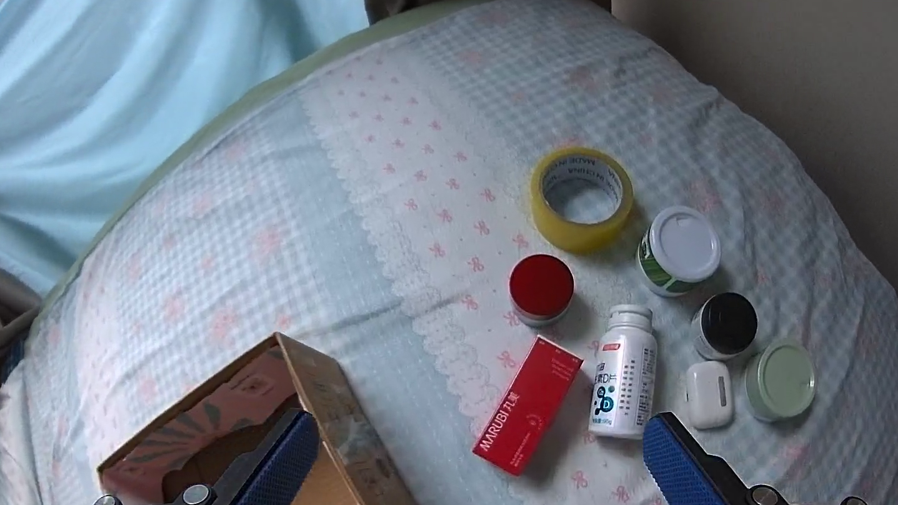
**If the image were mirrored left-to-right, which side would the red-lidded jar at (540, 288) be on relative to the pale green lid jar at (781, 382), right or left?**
Right.

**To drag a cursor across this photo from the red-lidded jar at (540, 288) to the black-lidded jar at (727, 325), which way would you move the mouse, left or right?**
Right.

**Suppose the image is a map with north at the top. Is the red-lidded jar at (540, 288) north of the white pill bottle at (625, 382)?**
Yes.

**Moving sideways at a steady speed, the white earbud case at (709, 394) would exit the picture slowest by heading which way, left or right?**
Left.

